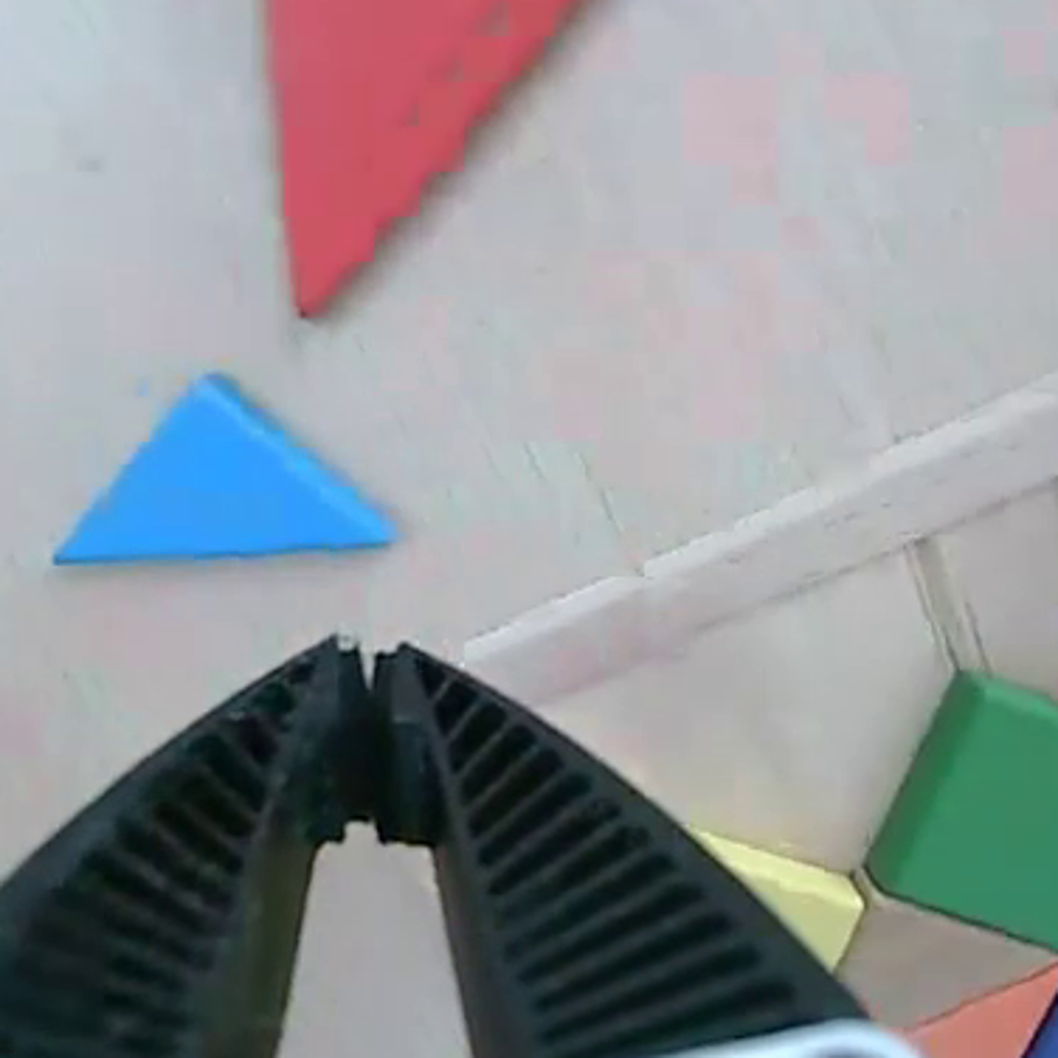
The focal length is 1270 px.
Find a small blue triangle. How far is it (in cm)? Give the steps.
Pixel: (226, 485)
Opposite edges: (218, 375), (225, 555)
Span in pixels = √((225 - 218)² + (555 - 375)²) = 180 px
Physical span ≈ 2.5 cm
Depth = focal length × physical span / span in pixels = 1270 × 2.5 / 180 = 17.6 cm
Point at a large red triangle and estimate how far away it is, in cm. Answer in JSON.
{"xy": [423, 12], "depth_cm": 16.5}
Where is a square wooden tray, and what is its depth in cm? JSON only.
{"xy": [803, 536], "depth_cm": 19.1}
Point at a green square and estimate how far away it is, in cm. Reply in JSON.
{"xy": [1025, 806], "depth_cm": 19.8}
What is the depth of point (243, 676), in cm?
19.2
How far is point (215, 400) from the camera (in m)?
0.175
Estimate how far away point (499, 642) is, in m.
0.190
